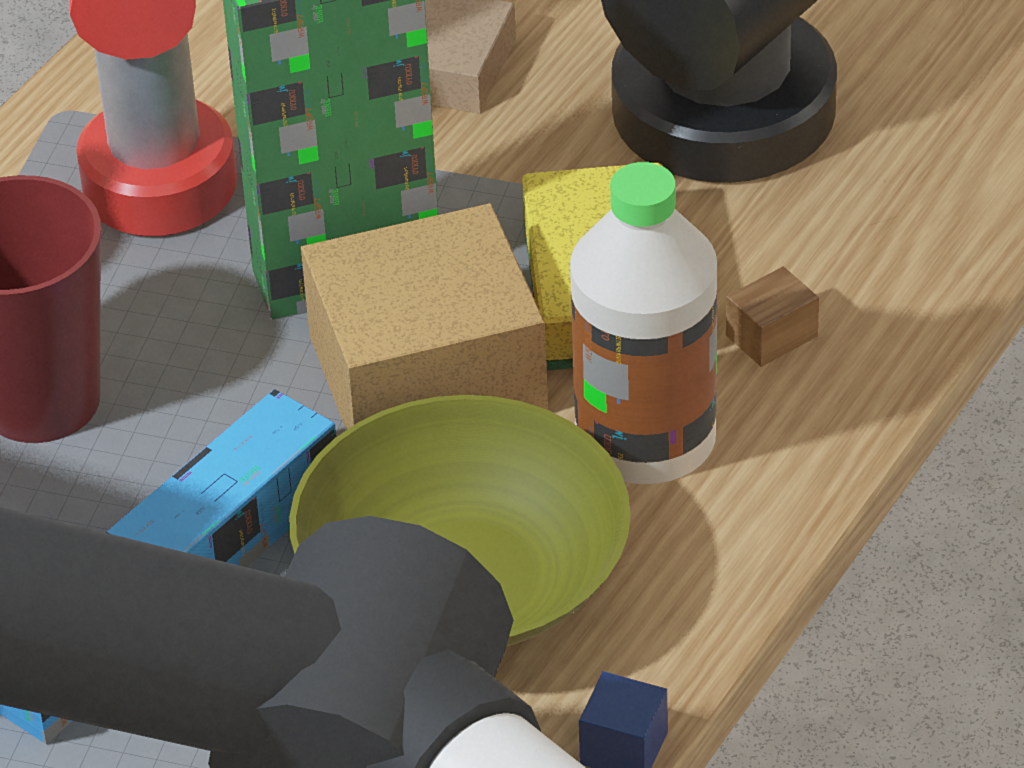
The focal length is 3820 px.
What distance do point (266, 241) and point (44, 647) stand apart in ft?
1.44

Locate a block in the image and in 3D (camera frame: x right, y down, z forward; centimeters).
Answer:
(772,316), at (12.9, -3.3, 189.4)

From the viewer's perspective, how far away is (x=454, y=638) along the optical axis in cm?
159.3

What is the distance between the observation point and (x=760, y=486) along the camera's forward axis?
185.1 cm

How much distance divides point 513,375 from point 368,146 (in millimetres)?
135

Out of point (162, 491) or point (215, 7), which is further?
point (215, 7)

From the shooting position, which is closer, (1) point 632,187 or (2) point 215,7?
(1) point 632,187

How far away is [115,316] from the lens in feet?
6.39

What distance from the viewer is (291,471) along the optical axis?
1.82 meters

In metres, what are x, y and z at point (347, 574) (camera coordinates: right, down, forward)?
(-0.069, 0.080, 1.596)

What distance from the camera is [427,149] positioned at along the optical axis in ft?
6.22

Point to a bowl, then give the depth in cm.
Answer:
(483, 495), 184.0 cm

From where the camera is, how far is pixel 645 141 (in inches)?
78.99

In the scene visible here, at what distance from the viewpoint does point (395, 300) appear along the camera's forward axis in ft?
6.10

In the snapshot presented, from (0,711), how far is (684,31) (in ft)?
1.64

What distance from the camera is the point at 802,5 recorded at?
1.97 metres

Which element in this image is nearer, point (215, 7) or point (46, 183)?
point (46, 183)

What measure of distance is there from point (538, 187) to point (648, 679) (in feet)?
1.01

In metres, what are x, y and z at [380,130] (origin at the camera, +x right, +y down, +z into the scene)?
(-0.065, -0.125, 1.877)
